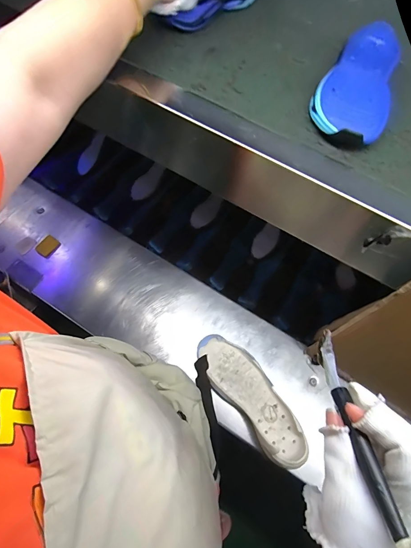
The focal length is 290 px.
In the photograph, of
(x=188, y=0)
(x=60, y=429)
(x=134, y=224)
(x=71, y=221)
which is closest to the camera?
(x=60, y=429)

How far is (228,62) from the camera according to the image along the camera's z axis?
15.25 inches

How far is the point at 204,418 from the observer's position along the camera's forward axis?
46.7cm

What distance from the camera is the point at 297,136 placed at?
1.106 ft

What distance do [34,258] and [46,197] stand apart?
178 millimetres

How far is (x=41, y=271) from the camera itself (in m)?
0.698

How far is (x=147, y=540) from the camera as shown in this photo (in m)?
0.193

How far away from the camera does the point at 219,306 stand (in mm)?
689

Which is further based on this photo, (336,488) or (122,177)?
(122,177)

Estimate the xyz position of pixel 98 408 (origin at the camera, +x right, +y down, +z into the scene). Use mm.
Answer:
(-79, 100, 217)

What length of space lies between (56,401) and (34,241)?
0.648 metres

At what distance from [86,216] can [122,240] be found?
0.118m

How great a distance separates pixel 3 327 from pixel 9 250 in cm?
62.3

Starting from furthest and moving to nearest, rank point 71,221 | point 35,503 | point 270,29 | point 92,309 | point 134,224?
point 134,224 > point 71,221 > point 92,309 > point 270,29 > point 35,503

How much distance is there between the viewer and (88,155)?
88.8 cm

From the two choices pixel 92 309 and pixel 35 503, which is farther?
pixel 92 309

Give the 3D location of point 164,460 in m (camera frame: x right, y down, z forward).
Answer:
(-0.035, 0.158, 0.246)

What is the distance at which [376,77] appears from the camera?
36.4cm

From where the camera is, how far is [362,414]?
0.222m

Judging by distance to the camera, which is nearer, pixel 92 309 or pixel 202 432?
pixel 202 432

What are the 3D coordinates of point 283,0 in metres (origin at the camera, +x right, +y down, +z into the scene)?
(0.122, -0.430, 0.468)

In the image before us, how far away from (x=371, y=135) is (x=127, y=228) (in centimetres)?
63.5

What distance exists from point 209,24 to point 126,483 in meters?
0.551
